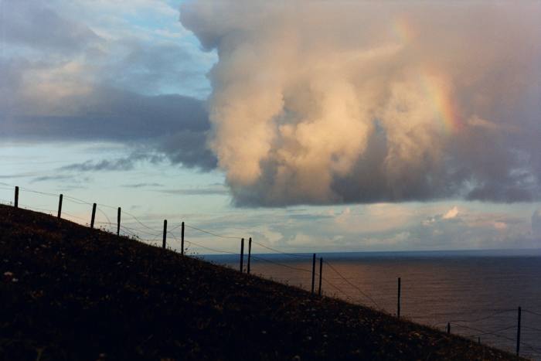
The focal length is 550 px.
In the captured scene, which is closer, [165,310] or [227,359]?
[227,359]

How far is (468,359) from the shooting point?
74.8 ft

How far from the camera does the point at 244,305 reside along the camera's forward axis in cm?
2197

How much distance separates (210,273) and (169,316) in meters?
11.7

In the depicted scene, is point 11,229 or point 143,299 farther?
point 11,229

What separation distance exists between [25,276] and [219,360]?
8364 mm

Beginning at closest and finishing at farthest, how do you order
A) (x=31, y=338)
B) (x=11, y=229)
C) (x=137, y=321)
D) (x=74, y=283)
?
(x=31, y=338) < (x=137, y=321) < (x=74, y=283) < (x=11, y=229)

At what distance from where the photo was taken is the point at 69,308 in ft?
53.0

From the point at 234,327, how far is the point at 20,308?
6.56 m

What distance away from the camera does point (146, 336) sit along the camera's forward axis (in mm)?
15195

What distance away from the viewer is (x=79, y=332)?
14.4m

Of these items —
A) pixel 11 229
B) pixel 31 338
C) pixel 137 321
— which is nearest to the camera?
pixel 31 338

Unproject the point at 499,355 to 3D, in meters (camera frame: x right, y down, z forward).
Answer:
(12.45, 9.49, 29.62)

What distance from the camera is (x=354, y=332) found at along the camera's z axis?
21812mm

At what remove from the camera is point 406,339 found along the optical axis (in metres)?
23.8

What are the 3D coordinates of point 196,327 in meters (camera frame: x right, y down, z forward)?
(-2.30, 4.58, 17.02)

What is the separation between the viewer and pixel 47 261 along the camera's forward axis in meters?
21.6

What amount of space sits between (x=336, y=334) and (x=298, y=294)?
35.3 feet

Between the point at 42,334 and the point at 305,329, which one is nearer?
the point at 42,334

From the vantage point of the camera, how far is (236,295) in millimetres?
23984

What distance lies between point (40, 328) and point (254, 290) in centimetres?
1401

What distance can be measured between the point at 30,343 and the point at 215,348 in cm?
500

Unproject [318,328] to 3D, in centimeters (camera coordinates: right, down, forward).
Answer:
(182, 564, 2083)
